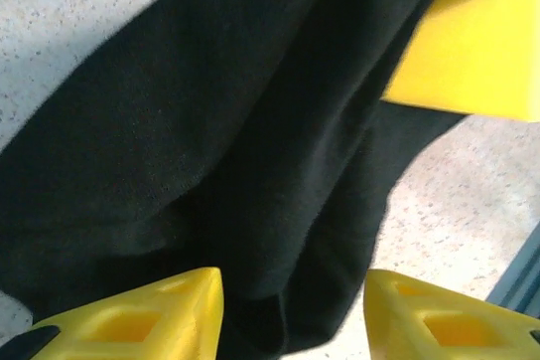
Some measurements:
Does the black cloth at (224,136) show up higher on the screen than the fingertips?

yes

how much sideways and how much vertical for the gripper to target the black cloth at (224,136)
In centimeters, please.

1.6 centimetres left, then 3.5 centimetres up

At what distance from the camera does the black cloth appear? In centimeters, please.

approximately 8.8 centimetres

